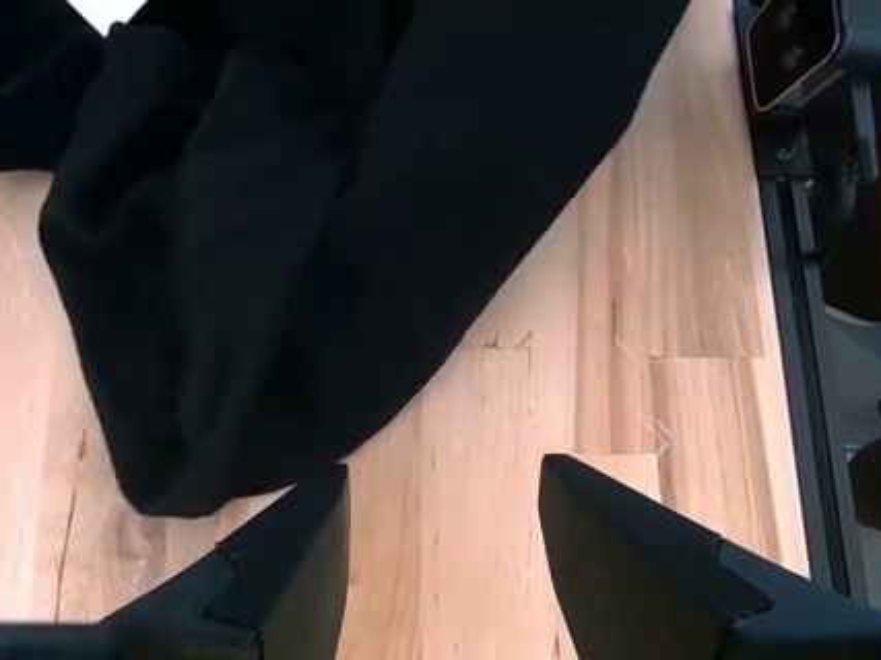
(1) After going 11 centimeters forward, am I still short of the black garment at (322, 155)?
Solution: yep
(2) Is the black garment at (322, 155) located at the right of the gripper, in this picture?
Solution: nope
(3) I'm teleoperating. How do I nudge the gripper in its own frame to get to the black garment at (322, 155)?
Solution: left by 3.4 centimeters, up by 4.8 centimeters and forward by 16.4 centimeters
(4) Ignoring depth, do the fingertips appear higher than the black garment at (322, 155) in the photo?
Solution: nope
